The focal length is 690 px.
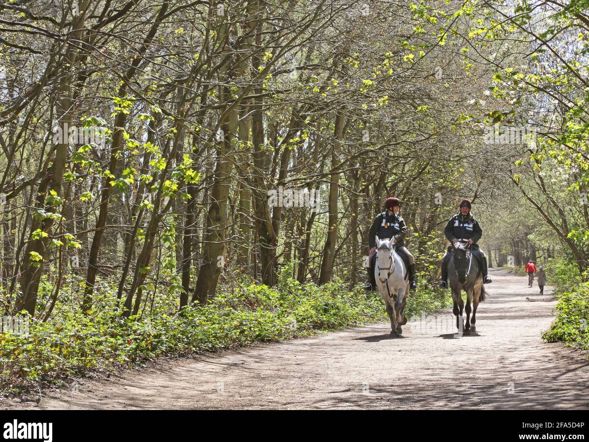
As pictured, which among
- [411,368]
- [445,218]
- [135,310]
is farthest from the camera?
[445,218]

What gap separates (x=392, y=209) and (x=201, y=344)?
5769 millimetres

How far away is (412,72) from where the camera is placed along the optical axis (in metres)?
18.7

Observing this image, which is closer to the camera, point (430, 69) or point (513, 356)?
point (513, 356)

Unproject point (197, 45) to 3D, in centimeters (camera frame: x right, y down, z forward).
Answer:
(-204, -370, 1445)

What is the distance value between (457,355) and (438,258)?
23.3 meters

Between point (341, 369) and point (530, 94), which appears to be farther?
point (530, 94)

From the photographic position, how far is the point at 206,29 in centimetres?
1236

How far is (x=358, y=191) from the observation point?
2900 cm

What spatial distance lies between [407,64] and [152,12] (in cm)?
740

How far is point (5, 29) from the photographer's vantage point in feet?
32.6

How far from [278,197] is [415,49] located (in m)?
6.97

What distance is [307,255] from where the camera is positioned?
85.5 ft

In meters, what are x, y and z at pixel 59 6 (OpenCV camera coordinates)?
(-4.69, -4.28, 13.69)

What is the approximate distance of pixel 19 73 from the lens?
1329 cm

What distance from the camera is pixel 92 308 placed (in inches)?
493

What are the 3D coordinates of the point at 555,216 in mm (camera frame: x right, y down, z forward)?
(15991, -296, 41955)

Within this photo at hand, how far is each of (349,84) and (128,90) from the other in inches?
221

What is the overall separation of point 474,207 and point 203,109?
31253mm

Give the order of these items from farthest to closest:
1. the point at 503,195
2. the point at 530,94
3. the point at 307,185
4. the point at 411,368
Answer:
the point at 503,195
the point at 307,185
the point at 530,94
the point at 411,368

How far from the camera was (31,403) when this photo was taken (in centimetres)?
717

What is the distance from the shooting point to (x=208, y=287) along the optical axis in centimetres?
1560
